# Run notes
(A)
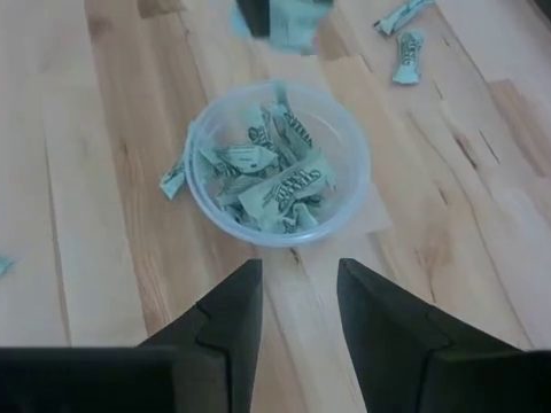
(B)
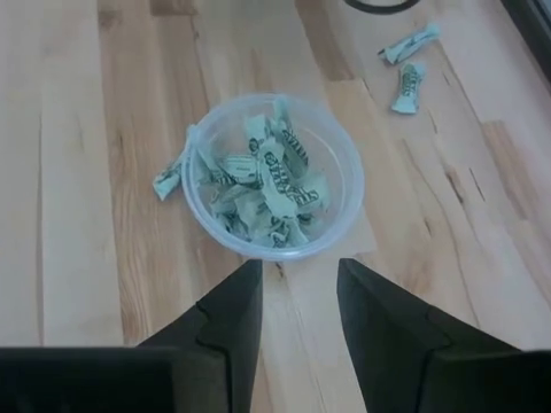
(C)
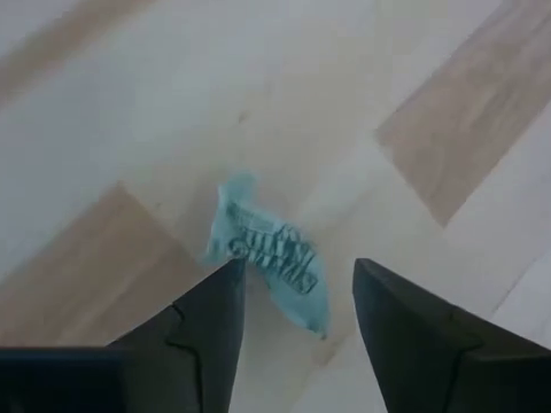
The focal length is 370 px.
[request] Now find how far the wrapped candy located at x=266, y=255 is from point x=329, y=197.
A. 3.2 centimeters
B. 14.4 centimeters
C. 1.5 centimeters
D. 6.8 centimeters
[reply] A.
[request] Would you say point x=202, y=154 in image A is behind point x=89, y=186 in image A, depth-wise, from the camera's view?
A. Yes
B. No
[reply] B.
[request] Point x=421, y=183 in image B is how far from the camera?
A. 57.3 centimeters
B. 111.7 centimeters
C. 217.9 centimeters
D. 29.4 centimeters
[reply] D.
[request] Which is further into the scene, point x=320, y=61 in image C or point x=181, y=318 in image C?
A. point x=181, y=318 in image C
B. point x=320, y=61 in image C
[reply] B.
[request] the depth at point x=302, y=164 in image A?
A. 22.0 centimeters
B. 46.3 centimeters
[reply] A.
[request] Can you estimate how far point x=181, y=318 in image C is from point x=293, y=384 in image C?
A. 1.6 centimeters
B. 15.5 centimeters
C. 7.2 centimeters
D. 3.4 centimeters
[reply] C.
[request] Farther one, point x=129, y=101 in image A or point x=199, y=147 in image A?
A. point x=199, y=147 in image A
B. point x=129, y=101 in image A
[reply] B.
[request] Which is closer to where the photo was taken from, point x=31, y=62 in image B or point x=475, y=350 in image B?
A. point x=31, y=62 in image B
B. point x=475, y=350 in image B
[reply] B.
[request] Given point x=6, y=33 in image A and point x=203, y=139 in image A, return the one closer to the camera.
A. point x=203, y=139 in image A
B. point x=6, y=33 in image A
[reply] A.
